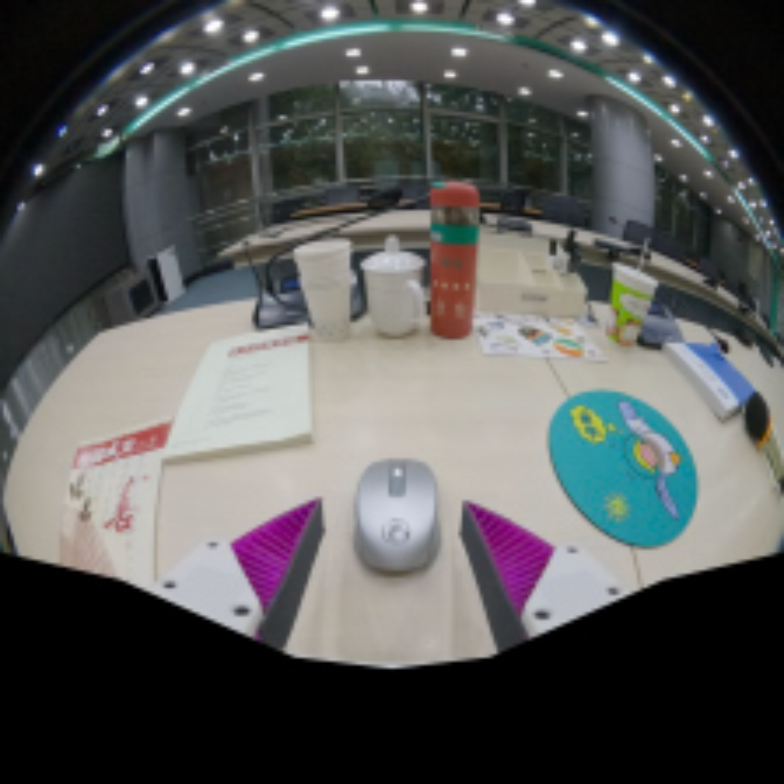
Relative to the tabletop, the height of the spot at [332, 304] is 5.9 cm.
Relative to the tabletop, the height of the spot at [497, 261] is 7.7 cm.
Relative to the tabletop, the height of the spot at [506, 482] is 0.0 cm.
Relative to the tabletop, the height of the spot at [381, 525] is 3.0 cm.
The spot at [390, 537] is 2.9 cm above the tabletop.
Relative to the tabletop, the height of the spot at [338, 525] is 0.0 cm.
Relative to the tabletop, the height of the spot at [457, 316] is 3.6 cm.
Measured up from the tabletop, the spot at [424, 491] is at 2.9 cm.
